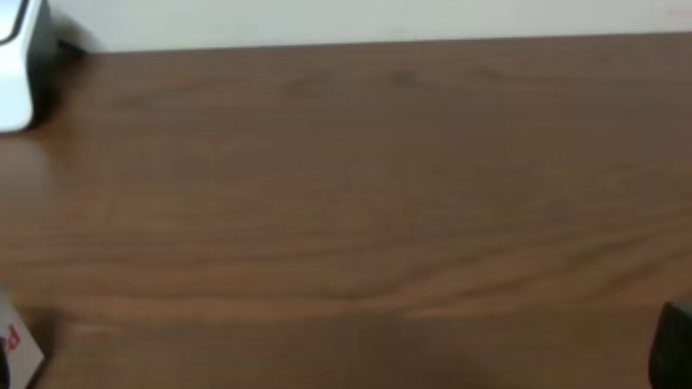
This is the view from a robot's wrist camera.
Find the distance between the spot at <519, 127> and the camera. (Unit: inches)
18.9
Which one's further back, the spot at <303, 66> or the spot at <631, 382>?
spot at <303, 66>
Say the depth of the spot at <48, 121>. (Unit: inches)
19.3
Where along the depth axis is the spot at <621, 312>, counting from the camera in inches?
13.0
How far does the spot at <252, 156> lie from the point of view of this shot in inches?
17.6
